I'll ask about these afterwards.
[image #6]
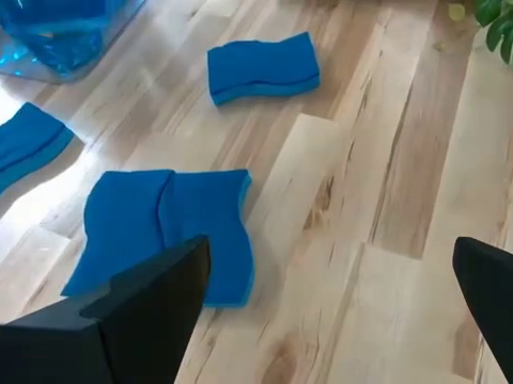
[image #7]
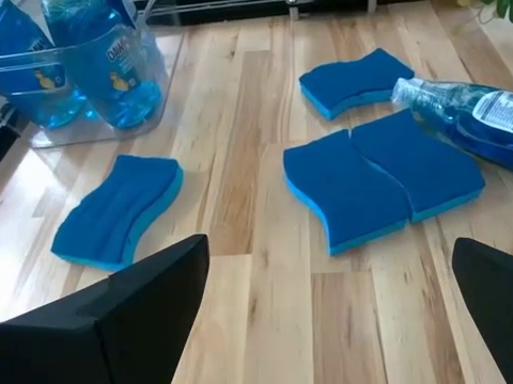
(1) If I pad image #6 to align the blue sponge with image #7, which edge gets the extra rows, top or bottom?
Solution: top
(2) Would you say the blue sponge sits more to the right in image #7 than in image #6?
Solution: no
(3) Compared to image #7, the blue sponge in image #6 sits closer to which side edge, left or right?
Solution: right
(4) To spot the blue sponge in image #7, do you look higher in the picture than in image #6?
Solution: no
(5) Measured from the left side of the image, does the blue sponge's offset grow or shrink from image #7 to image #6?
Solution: grow
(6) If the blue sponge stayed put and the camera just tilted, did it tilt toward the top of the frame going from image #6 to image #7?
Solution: yes
